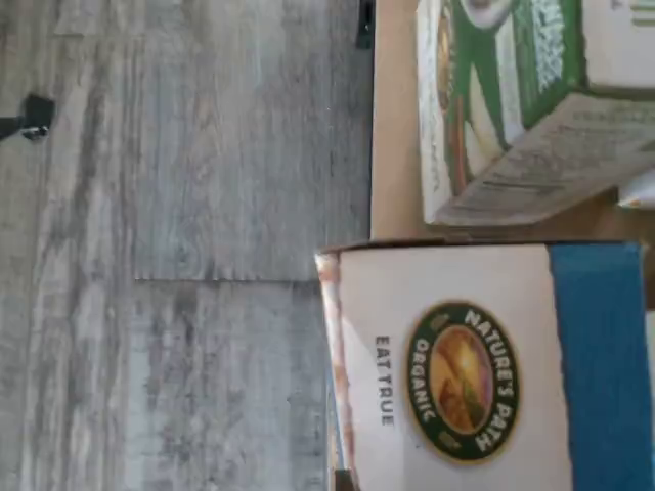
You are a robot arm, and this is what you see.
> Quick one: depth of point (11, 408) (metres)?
It's roughly 0.42 metres from the lens.
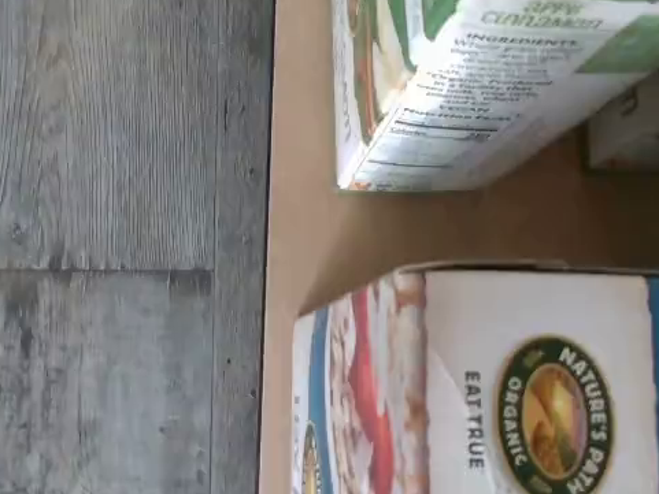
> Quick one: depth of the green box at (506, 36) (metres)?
It's roughly 0.18 metres from the lens.
